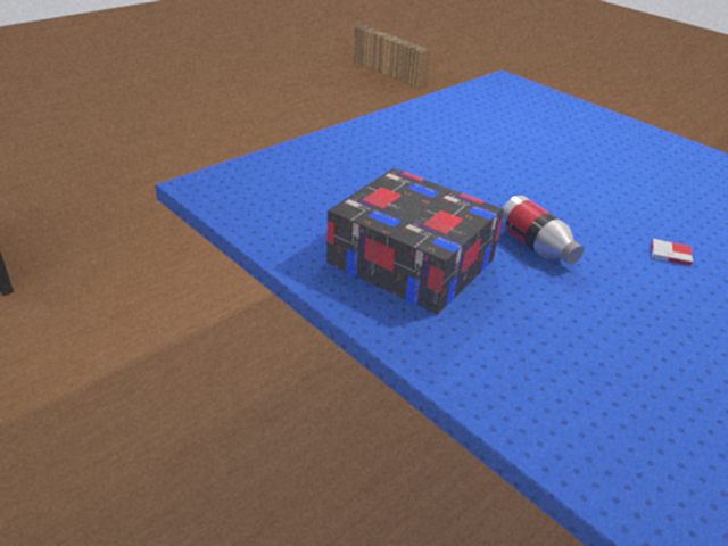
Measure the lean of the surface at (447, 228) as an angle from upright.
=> 90 deg
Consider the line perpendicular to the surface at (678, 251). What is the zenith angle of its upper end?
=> 1 deg
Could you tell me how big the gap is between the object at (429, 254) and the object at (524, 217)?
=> 5 cm
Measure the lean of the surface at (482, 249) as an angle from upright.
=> 0 deg
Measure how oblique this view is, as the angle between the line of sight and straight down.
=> 53 deg
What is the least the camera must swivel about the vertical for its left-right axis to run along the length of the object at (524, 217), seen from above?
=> 58 deg
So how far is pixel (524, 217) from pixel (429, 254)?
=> 22 cm
